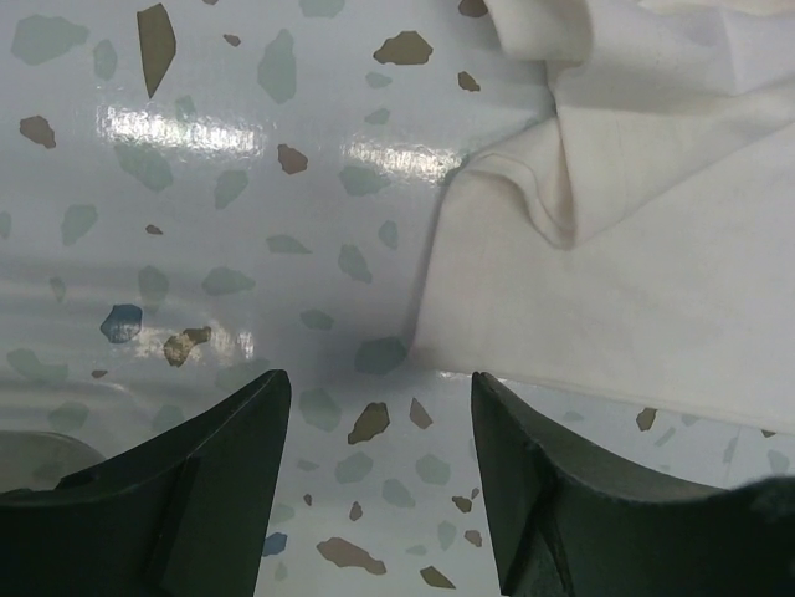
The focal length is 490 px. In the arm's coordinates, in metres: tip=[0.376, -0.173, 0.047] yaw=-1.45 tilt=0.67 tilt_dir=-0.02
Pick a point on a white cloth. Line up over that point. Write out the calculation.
White cloth: at (647, 291)
Spot straight below the gripper: (372, 351)
Offset right in the image ≈ 0.108 m
Offset up in the image ≈ 0.021 m
Image right, in the arm's axes = (cos(yaw), sin(yaw)) = (cos(-1.45), sin(-1.45)) = (0.121, -0.993)
Image up, in the arm's axes = (-sin(yaw), cos(yaw)) = (0.993, 0.121)
Move = offset right × image right + offset up × image up = 0.108 × (0.121, -0.993) + 0.021 × (0.993, 0.121) = (0.034, -0.105) m
New position = tip + move = (0.376, -0.173) + (0.034, -0.105) = (0.410, -0.278) m
Length of the move = √(0.034² + (-0.105)²) = 0.110 m
Lined up already (within 0.02 m)? 0.110 ≥ 0.02, so no
